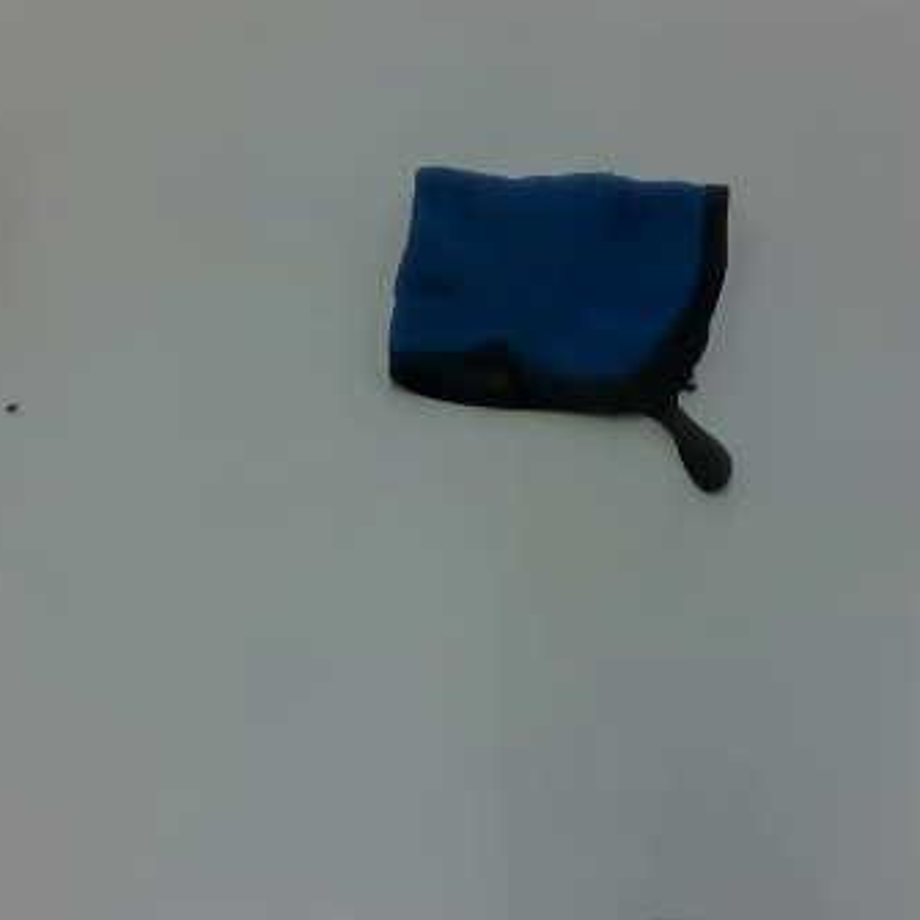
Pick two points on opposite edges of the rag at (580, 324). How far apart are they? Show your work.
Real span ≈ 11.2 cm
Edges: (394, 305), (706, 338)
Span in the image = √((706 − 394)² + (338 − 305)²) = 314 px
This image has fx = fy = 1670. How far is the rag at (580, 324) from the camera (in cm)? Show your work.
Distance from the camera = focal length × real span ÷ span in the image = 1670 × 11.2 ÷ 314 = 59.6 cm
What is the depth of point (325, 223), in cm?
64.1
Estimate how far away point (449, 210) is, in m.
0.632
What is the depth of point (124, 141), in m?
0.664
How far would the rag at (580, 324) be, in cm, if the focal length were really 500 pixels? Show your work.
Distance from the camera = focal length × real span ÷ span in the image = 500 × 11.2 ÷ 314 = 17.8 cm
